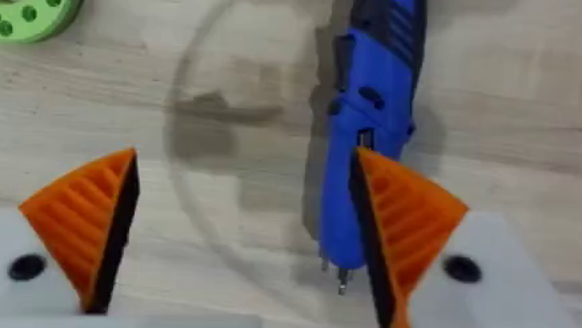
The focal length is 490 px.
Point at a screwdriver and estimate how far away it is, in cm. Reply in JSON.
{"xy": [372, 79], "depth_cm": 29.1}
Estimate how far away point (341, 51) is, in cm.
30.0
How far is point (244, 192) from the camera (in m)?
0.35
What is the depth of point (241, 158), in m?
0.35
